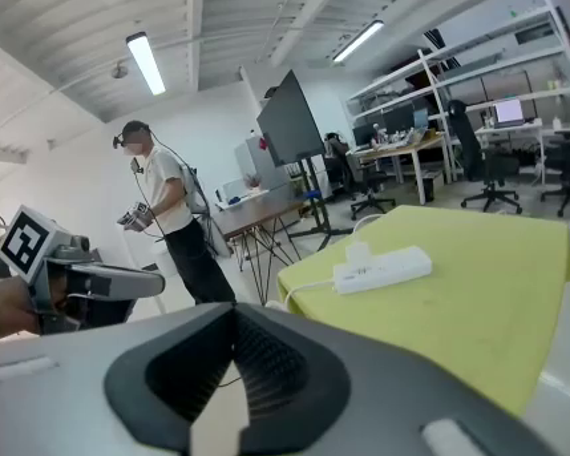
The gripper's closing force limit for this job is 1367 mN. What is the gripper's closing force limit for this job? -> The closing force limit is 1367 mN.
Let me know the depth of the surface at (346, 241). No need to be exact. Don't use digits. -> sixty-nine centimetres
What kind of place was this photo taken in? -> It was taken in a bright indoor workspace with white walls, desks and shelves.
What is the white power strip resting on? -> The white power strip is on the yellow-green tabletop.
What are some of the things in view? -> A person, a power strip, tables, office chairs, shelves, a large screen and a gripper.
